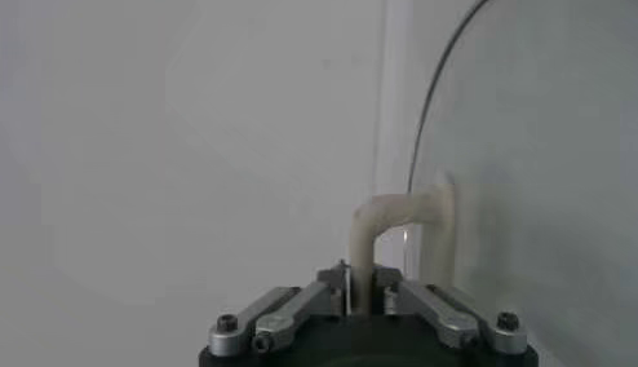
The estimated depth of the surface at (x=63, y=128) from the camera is 43.9 centimeters.
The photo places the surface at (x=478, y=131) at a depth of 24.1 centimeters.
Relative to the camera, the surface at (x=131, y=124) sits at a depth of 45.0 centimeters.
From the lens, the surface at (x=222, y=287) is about 51.3 centimeters away.
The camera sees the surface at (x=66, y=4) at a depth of 41.8 centimeters.
